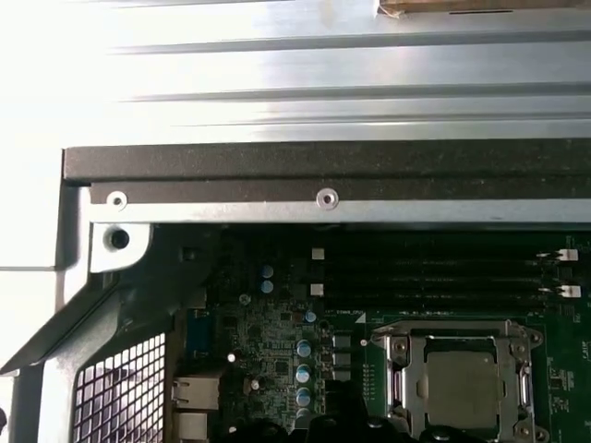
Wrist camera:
Q1. What's the z-distance of the spot at (x=438, y=187) from the camera (mm)? Leave out the unit.
A1. 82

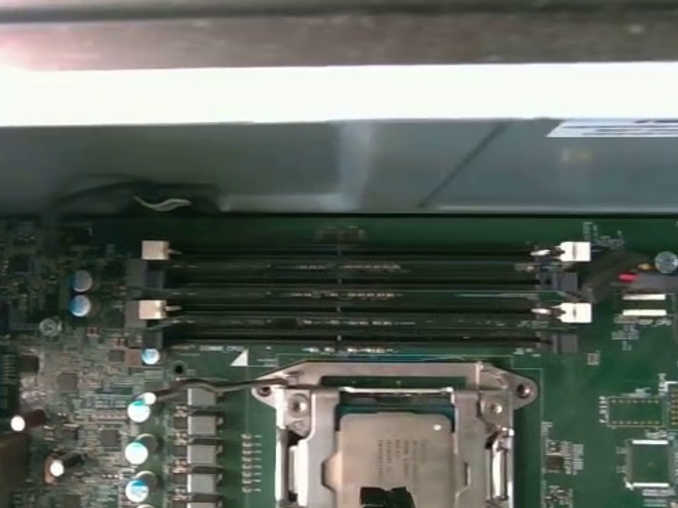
Q2. What's the z-distance of the spot at (x=273, y=294) from the camera (mm)? Leave out the unit.
A2. 197

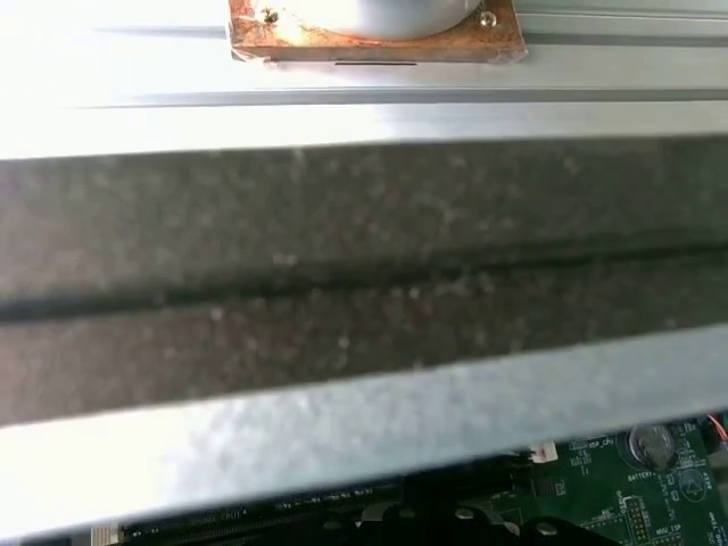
Q3. What's the z-distance of the spot at (x=41, y=89) from the camera (mm)? Leave out the unit.
A3. 205

